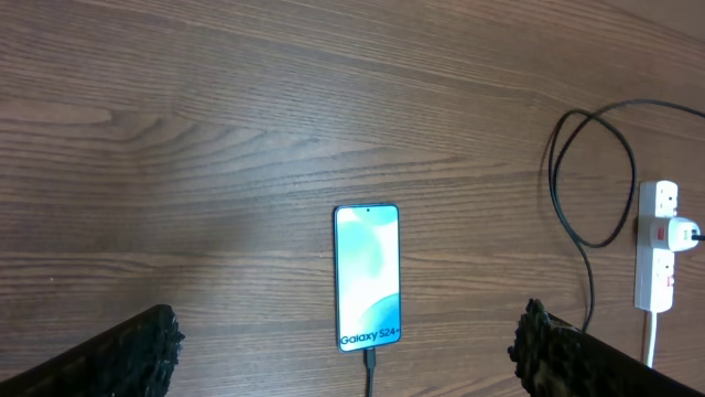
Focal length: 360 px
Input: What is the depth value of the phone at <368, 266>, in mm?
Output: 393
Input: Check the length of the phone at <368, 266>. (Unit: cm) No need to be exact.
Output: 16
